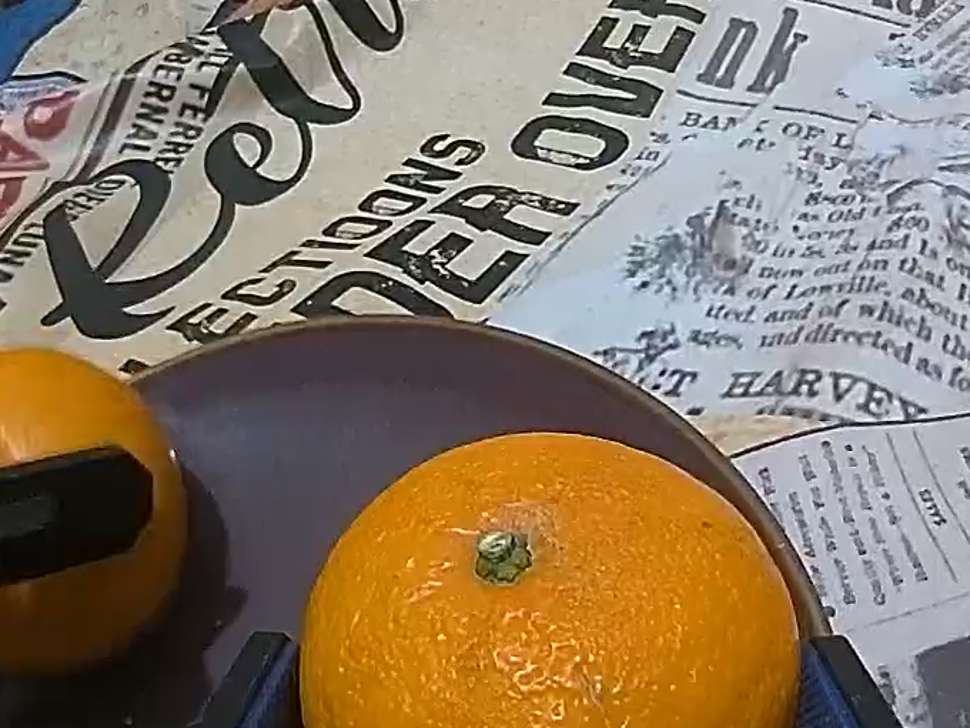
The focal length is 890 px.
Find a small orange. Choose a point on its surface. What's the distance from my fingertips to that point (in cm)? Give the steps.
Where the fingertips would meet: at (549, 679), depth: about 12.9 cm
Small orange: at (548, 658), depth: about 9.1 cm
Ahead = object depth - fingertip depth = 9.1 - 12.9 = -3.8 cm
Right of the fingertips: about 0.0 cm
Down from the fingertips: about -1.3 cm
Straight-line distance = sqrt(ahead^2 + right^2 + down^2) = sqrt((-3.8)^2 + 0.0^2 + (-1.3)^2) = 4.0 cm
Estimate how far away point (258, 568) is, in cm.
16.7
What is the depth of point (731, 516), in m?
0.11
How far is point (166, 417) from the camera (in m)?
0.18
